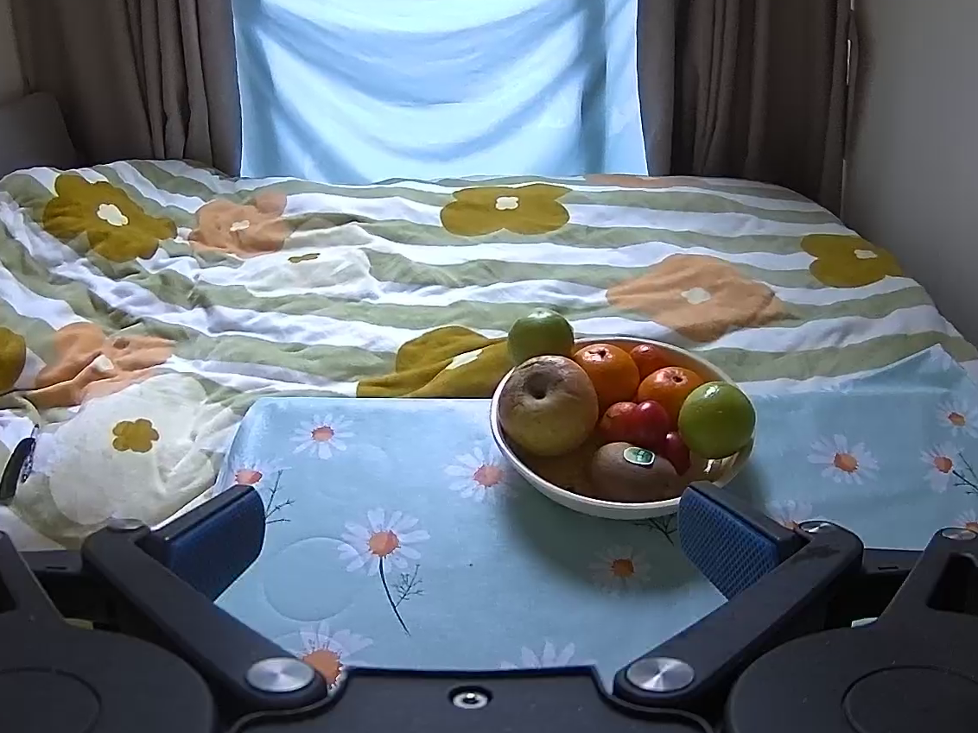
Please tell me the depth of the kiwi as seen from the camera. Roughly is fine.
about 416 millimeters
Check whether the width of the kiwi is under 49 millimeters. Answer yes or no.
yes
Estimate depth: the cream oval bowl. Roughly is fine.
about 416 millimeters
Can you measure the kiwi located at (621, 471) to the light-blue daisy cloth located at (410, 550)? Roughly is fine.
about 151 millimeters
